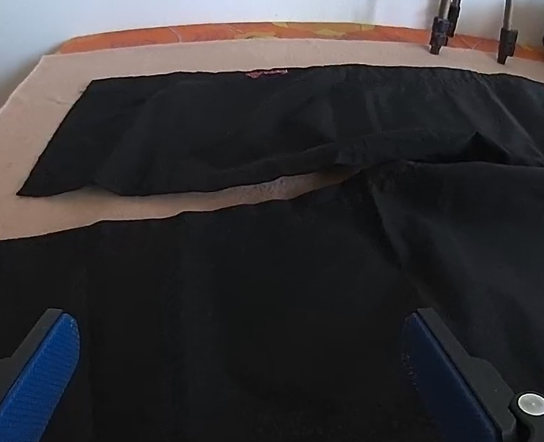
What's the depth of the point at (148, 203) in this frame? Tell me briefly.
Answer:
Estimated at 302mm.
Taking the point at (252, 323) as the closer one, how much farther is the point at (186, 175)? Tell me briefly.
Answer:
That's about 89mm.
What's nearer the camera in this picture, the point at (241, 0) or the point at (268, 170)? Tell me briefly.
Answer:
Pretty sure it's the point at (268, 170).
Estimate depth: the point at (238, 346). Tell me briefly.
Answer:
Roughly 221mm from the viewpoint.
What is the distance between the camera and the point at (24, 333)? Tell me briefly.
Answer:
I'd estimate 220mm.
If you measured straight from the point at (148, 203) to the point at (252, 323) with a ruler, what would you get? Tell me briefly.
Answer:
roughly 124mm
